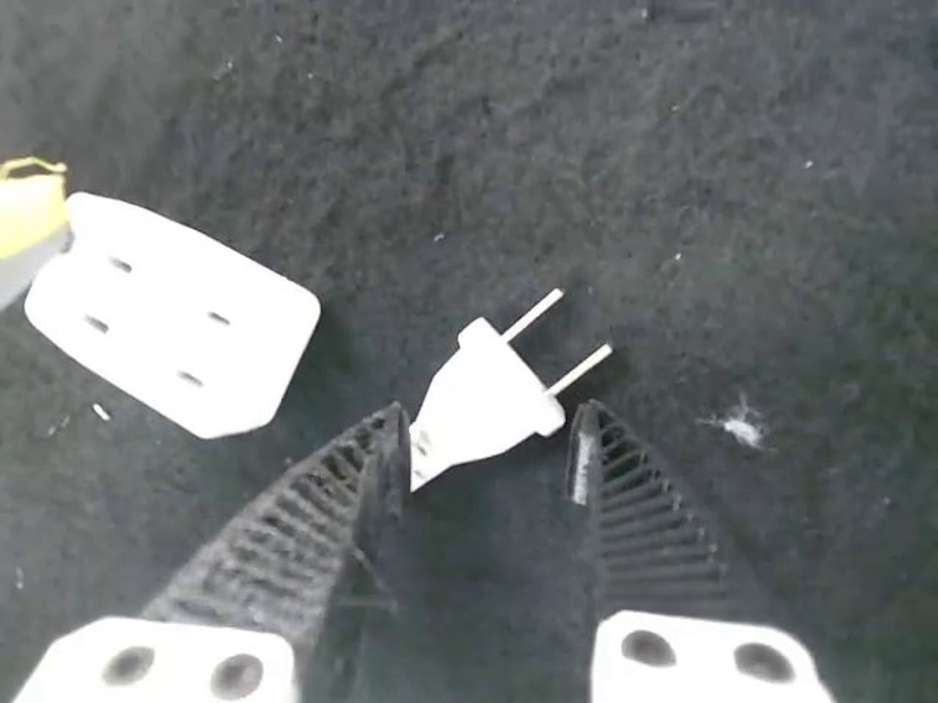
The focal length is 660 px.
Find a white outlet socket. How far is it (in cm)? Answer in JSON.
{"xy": [167, 315], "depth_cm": 11.8}
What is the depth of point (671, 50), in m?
0.11
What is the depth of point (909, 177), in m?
0.11
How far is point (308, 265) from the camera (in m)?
0.13
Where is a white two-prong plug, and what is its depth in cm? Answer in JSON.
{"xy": [482, 399], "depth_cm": 11.6}
